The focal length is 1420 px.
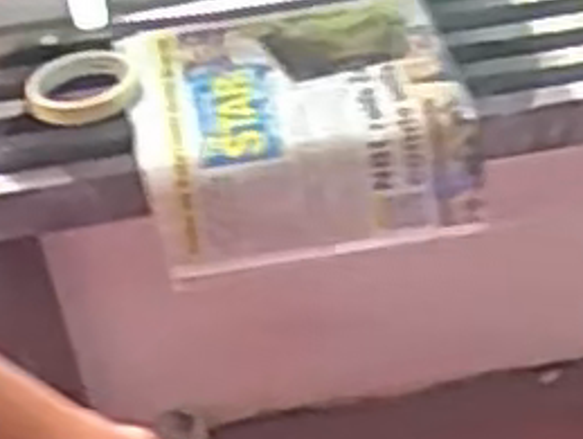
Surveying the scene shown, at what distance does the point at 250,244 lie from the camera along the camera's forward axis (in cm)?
118.2

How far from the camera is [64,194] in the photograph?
117.9 cm

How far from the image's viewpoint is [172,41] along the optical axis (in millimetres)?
1330

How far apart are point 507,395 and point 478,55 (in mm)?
666

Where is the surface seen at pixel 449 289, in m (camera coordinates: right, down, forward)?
(0.193, 0.086, 1.734)

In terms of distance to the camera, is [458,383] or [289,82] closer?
[289,82]

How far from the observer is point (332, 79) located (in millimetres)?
1244

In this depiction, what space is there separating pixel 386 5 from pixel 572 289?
546 millimetres

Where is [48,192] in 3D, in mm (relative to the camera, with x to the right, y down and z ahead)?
(-200, -22, 1180)

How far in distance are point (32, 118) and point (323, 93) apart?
0.845ft

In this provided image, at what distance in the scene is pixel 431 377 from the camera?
183.4cm

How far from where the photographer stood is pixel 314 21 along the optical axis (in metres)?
1.32

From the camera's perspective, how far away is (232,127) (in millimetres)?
1213

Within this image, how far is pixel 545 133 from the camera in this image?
1.21 meters

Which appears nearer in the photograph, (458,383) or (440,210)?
(440,210)

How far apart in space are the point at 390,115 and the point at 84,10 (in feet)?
1.25

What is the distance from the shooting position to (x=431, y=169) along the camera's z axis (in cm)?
119.6

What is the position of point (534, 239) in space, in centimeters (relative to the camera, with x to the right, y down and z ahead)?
(28.9, 2.4, 167.6)

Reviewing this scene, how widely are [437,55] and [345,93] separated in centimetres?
9.7

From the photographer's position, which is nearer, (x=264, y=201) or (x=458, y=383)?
(x=264, y=201)

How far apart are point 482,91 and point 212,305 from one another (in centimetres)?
66.2
